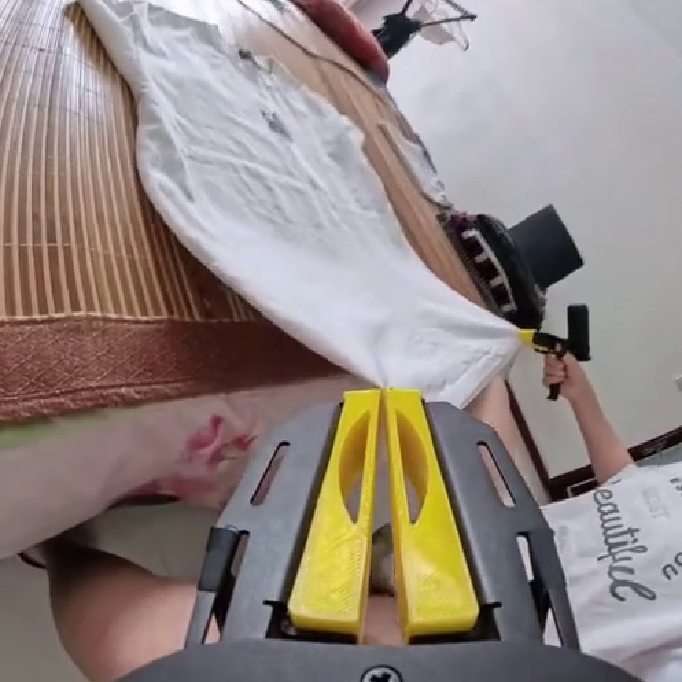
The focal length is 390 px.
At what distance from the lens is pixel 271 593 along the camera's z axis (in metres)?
0.061

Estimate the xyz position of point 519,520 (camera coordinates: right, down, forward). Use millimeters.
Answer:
(38, 38, 71)

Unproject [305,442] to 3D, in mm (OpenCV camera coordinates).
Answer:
(-9, 26, 98)

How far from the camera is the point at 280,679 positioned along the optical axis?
0.042 m

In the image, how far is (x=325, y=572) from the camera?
6.6cm

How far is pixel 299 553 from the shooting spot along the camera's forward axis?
70 mm

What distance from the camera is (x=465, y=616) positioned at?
2.16 inches

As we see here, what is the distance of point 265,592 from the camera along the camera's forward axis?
6.1 centimetres

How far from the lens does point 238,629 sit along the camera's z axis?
5.4cm

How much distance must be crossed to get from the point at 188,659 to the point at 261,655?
0.039 ft

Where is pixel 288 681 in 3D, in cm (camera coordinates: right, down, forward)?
(-0.9, 4.7, 4.1)

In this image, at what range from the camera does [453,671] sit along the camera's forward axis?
0.134 ft

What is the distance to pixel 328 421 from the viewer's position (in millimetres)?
106
